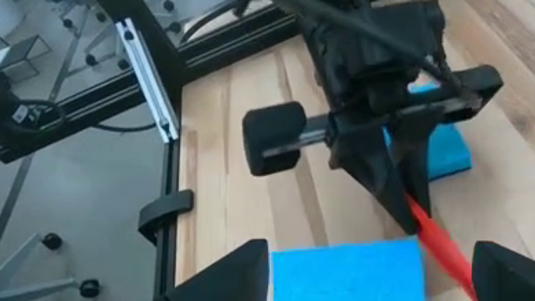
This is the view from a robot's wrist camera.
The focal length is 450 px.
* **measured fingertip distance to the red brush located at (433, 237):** 19.1 cm.
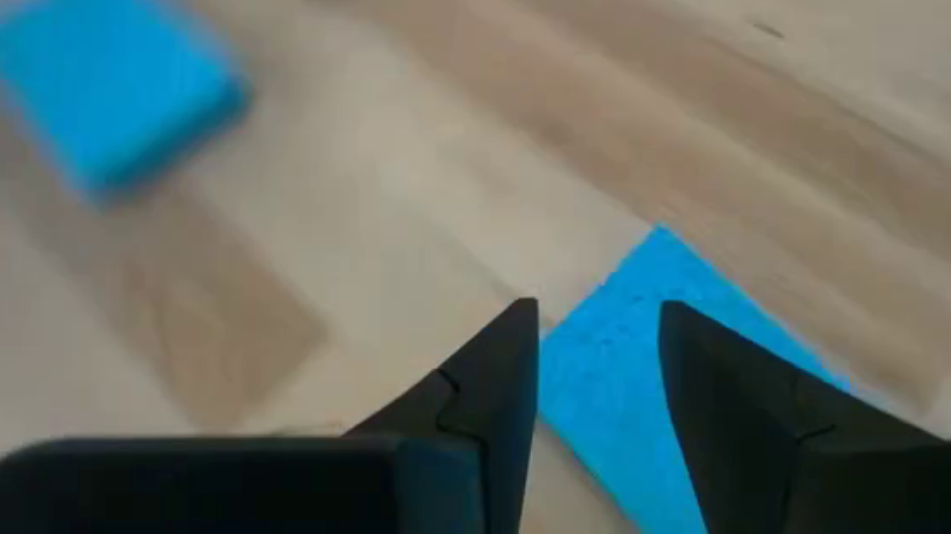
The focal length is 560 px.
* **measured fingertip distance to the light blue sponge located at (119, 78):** 21.2 cm.
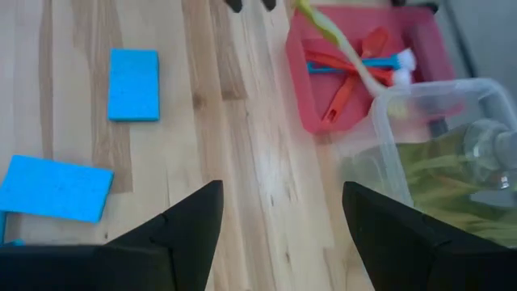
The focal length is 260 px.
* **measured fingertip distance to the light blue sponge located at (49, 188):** 31.5 cm.
